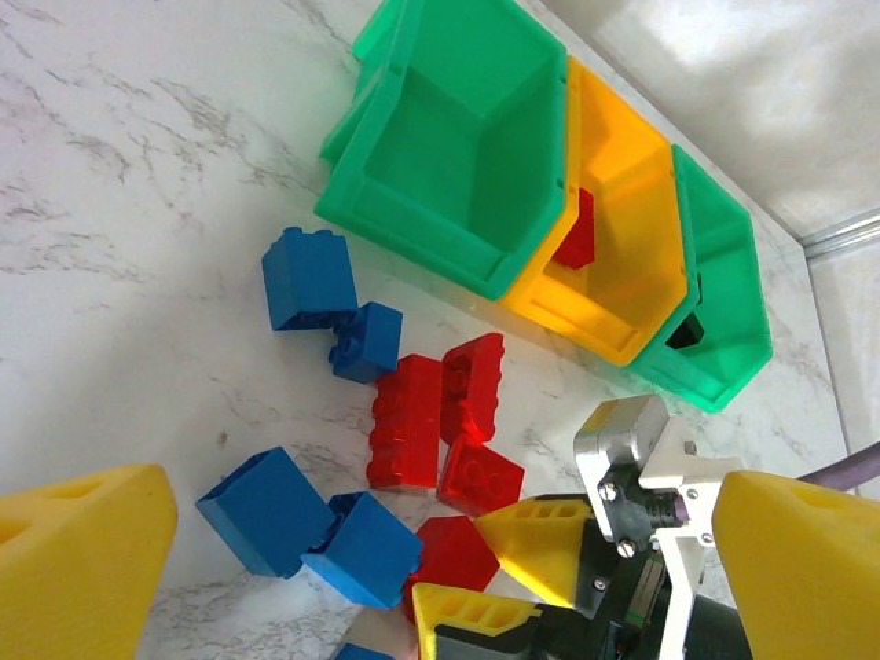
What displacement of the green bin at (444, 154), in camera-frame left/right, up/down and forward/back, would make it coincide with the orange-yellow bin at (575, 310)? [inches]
3.3 to the right, then 4.3 down, then 1.2 back
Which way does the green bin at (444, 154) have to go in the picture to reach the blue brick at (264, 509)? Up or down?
down
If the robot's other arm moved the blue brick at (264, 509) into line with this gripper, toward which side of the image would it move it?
right
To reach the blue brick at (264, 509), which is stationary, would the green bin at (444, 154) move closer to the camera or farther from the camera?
closer
